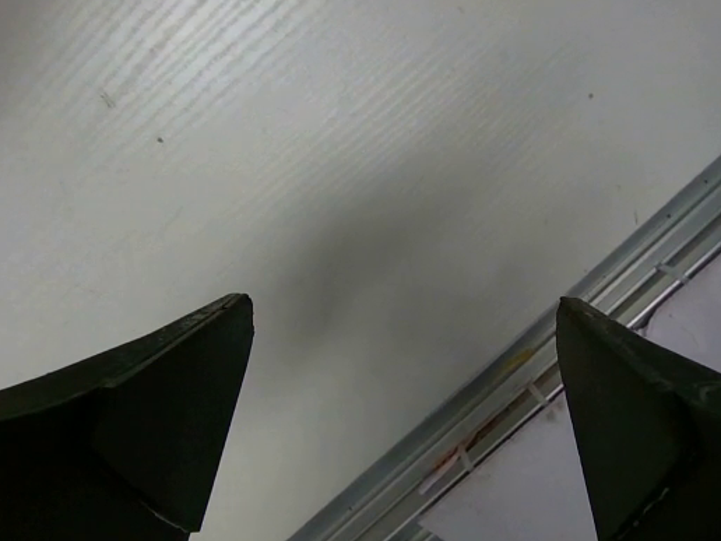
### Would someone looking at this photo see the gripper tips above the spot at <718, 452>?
yes

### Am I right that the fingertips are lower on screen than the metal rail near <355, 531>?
no

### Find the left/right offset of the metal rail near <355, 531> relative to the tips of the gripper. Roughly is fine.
left: 3 cm

